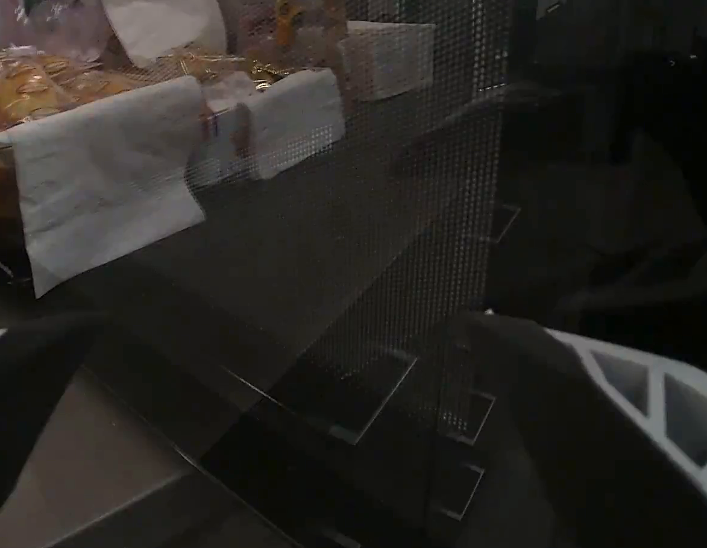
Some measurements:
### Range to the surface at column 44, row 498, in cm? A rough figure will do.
Looks like 25cm.

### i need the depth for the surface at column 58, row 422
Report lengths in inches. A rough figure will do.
Estimated at 11in.

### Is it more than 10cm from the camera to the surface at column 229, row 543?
yes

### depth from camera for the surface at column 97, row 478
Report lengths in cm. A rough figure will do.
It's 26cm away.

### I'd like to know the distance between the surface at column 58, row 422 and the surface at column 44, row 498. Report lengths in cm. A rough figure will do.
I'd say 5cm.

